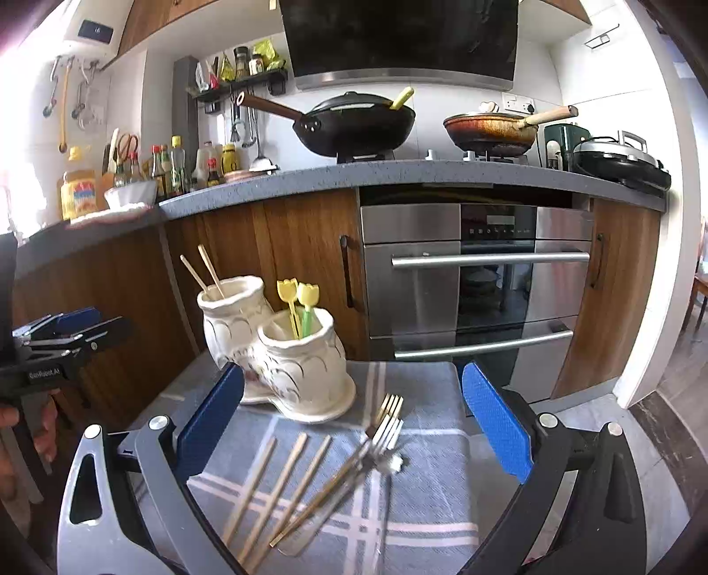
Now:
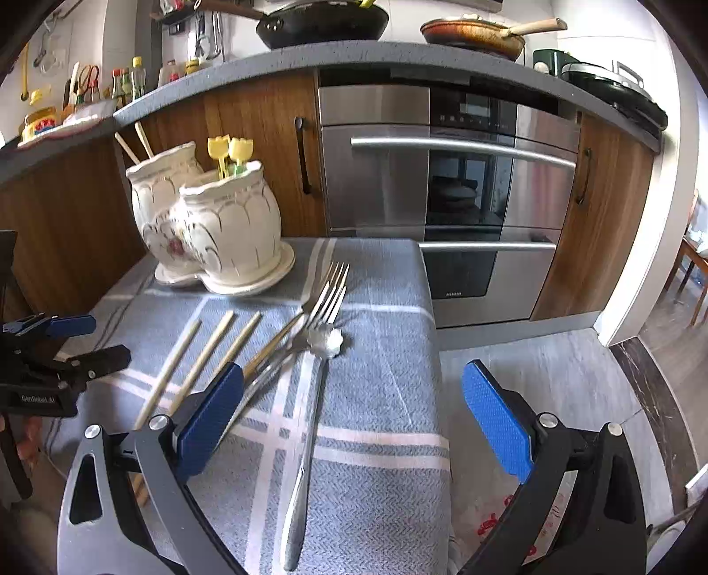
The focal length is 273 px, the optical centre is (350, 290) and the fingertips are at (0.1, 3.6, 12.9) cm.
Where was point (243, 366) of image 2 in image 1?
[324, 482]
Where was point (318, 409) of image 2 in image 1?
[387, 511]
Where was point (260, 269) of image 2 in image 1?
[330, 401]
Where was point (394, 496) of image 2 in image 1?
[442, 564]
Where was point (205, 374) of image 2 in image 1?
[290, 486]
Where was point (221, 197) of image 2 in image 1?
[303, 352]
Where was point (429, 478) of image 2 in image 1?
[465, 551]
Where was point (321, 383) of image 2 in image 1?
[388, 493]
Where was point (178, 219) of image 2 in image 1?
[256, 357]
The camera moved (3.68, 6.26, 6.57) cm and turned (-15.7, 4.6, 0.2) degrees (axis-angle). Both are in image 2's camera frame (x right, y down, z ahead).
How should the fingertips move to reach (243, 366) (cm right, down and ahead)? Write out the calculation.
Match in image 1: (324, 482)
Lens distortion: noticeable, but triangulation still works here
Without the rotation = (324, 482) rotated by (15.7, -4.6, -0.2) degrees = (307, 388)
Parallax in x = 307 − 243 = 64 px
Pixels from centre = 307 − 350 = -43 px
Depth = (focal length × move right − pixels from centre × move ahead) ÷ parallax = (273 × 3.68 − (-43) × 6.57) ÷ 64 = (1004.64 − (-282.51)) ÷ 64 = 1287.15 ÷ 64 = 20.1 cm
Right of the camera ≈ -8.6 cm
Down from the camera ≈ 6.1 cm
Offset = (right, down, depth) − fingertips = (-8.6, 6.1, 20.1) − (0.1, 3.6, 12.9) = (-8.7, 2.5, 7.2) cm
Between the fingers? no
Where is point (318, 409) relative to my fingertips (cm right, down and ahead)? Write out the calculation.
Match in image 1: (387, 511)
Lens distortion: too large to triangulate
Depth by eye ≈ 16.2 cm
Right of the camera ≈ -2.0 cm
Down from the camera ≈ 7.6 cm
Offset = (right, down, depth) − fingertips = (-2.0, 7.6, 16.2) − (0.1, 3.6, 12.9) = (-2.1, 4.0, 3.3) cm
Between the fingers? no
